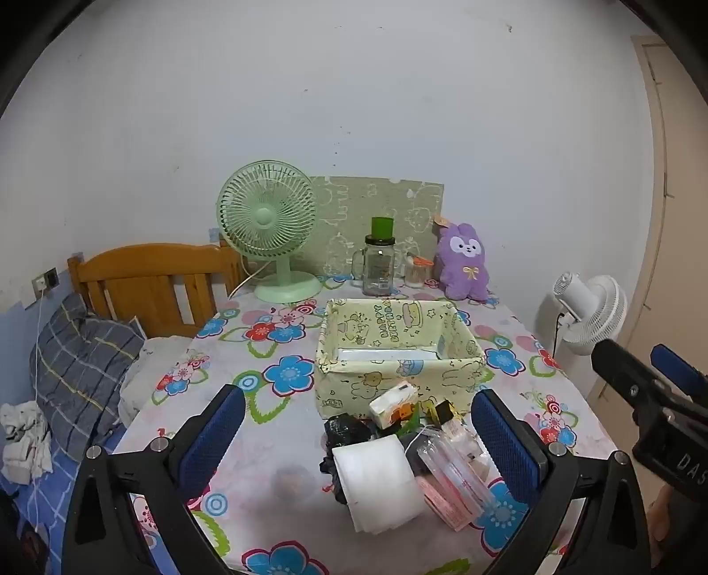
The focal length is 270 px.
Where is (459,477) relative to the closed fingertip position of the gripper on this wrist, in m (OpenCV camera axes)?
(0.098, 0.125, 0.079)

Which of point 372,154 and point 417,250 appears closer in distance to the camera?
point 372,154

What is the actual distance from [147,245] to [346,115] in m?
0.749

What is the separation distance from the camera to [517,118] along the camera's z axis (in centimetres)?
56.5

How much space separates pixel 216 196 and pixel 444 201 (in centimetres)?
66.1

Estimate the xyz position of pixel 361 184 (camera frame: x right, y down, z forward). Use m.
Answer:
(0.012, -0.337, 0.684)

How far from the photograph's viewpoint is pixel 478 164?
2.118 ft

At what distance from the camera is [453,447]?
231mm

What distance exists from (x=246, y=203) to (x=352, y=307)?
0.996 ft

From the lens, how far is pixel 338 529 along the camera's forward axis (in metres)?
0.198

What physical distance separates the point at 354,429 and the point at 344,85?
0.778m

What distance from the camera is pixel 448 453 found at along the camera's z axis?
22.5 centimetres

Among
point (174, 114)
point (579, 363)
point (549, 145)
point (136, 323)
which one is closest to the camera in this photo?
point (174, 114)

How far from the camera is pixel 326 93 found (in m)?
0.557

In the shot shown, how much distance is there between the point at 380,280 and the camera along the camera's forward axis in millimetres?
647

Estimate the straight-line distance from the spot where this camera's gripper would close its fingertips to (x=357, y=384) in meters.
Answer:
0.168

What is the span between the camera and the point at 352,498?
0.196 meters

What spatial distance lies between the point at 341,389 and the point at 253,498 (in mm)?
159

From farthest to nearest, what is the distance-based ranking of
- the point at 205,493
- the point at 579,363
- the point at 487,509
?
the point at 579,363, the point at 205,493, the point at 487,509

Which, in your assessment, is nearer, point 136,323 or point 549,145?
point 549,145

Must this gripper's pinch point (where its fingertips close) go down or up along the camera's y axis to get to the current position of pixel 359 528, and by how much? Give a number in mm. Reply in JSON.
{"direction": "down", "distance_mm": 157}

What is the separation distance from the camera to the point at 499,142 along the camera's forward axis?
61.0 centimetres

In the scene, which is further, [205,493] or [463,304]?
[463,304]

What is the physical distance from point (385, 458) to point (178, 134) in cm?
95.2

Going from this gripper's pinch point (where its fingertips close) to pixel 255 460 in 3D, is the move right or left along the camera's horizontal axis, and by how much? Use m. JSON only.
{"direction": "left", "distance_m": 0.116}

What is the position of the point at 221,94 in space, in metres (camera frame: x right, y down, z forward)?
(-0.393, -0.621, 0.530)

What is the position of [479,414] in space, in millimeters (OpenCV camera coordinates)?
(50, 43, 97)
